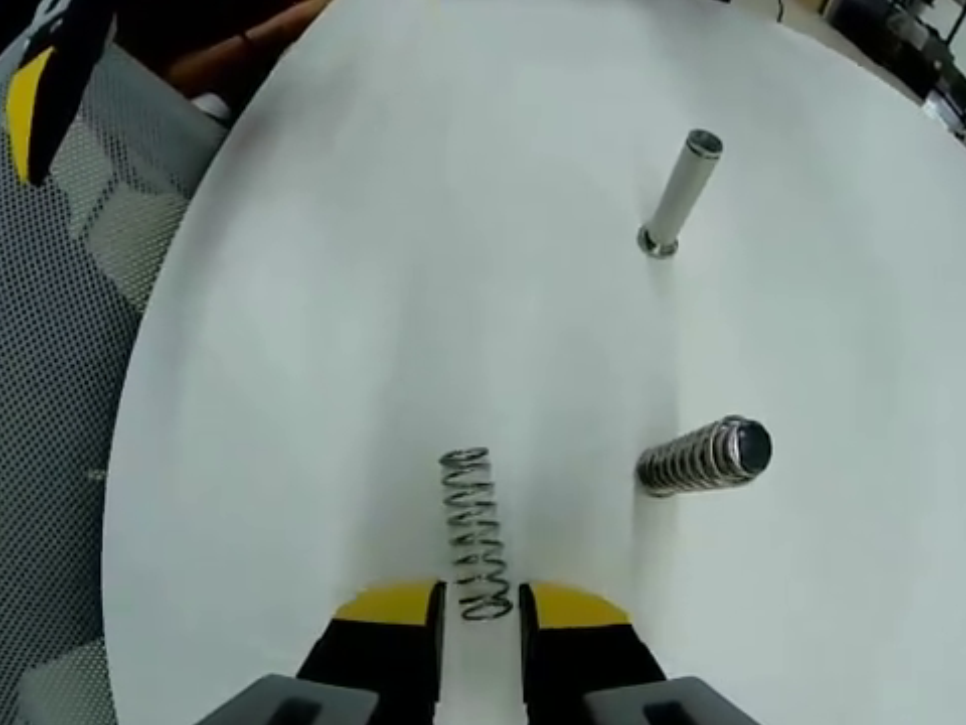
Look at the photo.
Calling sorted(objects, key=lambda o: o.y) on pixel coordinates with y pointing down, which is last, the bare pin at (x=679, y=190) or the sprung pin at (x=703, y=458)?
1) the sprung pin
2) the bare pin
Answer:
1)
If you cropped inward from the left edge of this photo, which would be cut off first, the bare pin at (x=679, y=190) or the loose spring?
1) the loose spring
2) the bare pin
Answer:
1)
If I'm facing the camera, should I look to my right or left of the loose spring to find the bare pin at (x=679, y=190)?
1) left
2) right
Answer:
1)
Is the sprung pin at (x=703, y=458) more or less of a hazard to an arm working on the right side of the view than to one on the left?
1) less
2) more
Answer:
2)
Splitting the image down the middle and listing items per half, on which half's list, right or left, does the sprung pin at (x=703, y=458) not appear?
1) left
2) right
Answer:
1)
